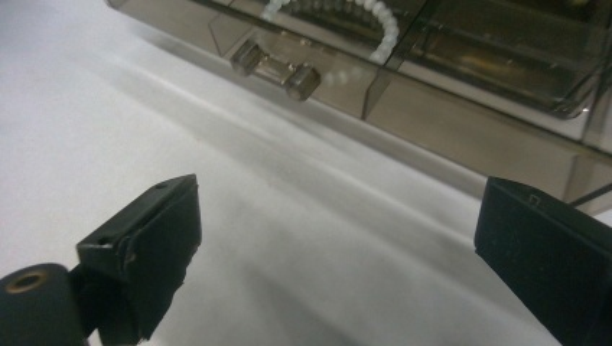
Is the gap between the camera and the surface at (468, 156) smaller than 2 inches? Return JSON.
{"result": false}
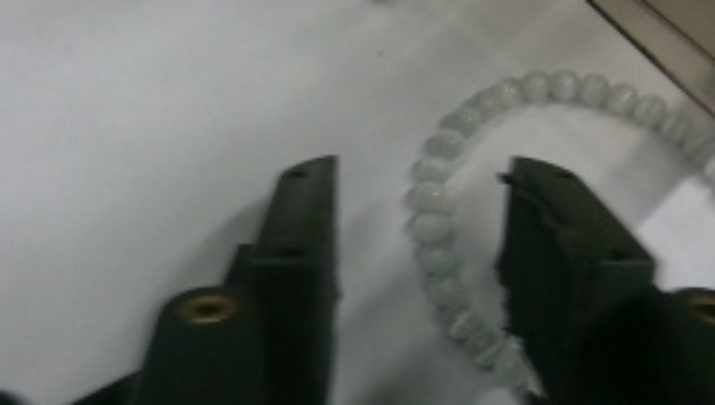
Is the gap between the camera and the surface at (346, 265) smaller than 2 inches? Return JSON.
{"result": false}
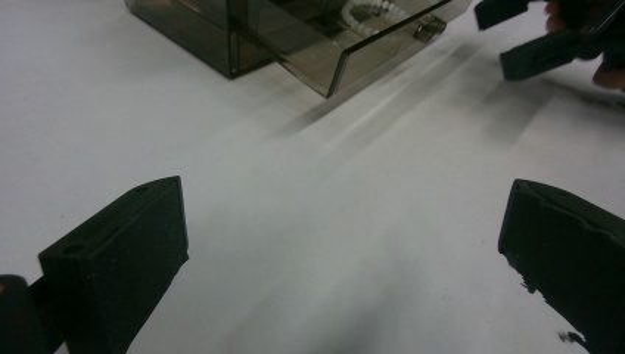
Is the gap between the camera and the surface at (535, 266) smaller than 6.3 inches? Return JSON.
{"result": true}
